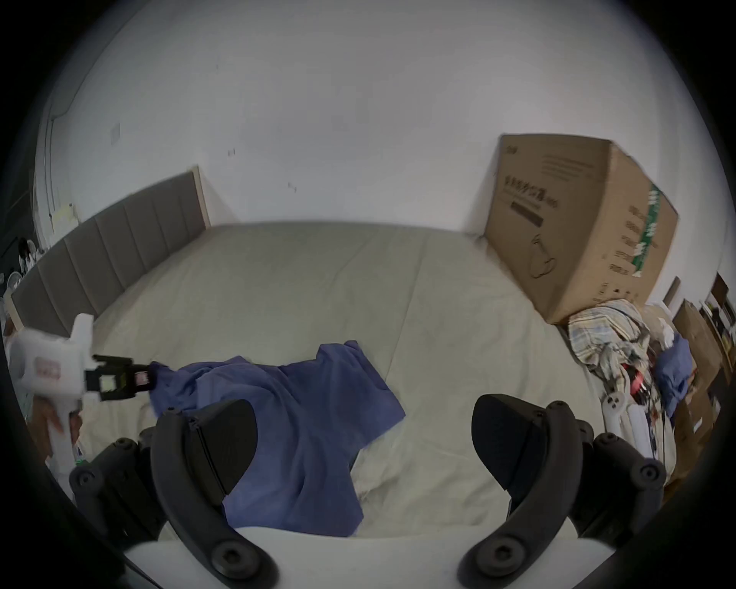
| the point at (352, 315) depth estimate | 462 mm. |
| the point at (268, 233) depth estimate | 850 mm. |
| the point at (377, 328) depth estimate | 432 mm. |
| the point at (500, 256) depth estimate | 752 mm. |
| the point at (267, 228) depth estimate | 910 mm. |
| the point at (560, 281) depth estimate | 414 mm. |
